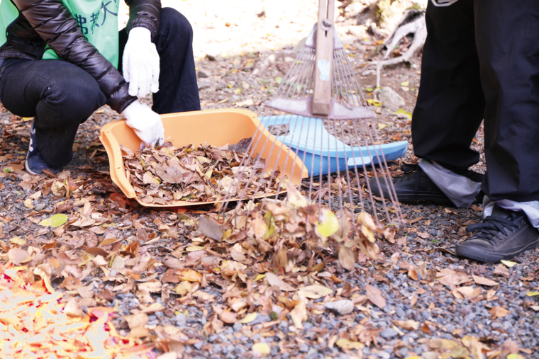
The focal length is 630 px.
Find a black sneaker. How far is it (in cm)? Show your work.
Location: (410, 186)
Edge pixels: (369, 181), (450, 200)
Apparent span = sqrt((450 - 369)^2 + (200 - 181)^2) = 83 px
Actual span ≈ 22.5 cm
Depth = focal length * actual span / apparent span = 630 * 22.5 / 83 = 170.8 cm
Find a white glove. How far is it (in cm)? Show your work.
Location: (140, 63)
Edge pixels: (138, 27), (143, 96)
Apparent span = sqrt((143 - 138)^2 + (96 - 27)^2) = 69 px
Actual span ≈ 18.8 cm
Depth = focal length * actual span / apparent span = 630 * 18.8 / 69 = 171.7 cm
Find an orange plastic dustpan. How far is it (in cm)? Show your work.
Location: (197, 137)
Edge pixels: (103, 145), (299, 158)
Apparent span = sqrt((299 - 103)^2 + (158 - 145)^2) = 196 px
Actual span ≈ 57.7 cm
Depth = focal length * actual span / apparent span = 630 * 57.7 / 196 = 185.5 cm
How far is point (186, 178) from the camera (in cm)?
168.1
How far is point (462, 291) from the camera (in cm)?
135.4
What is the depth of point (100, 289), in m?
1.34
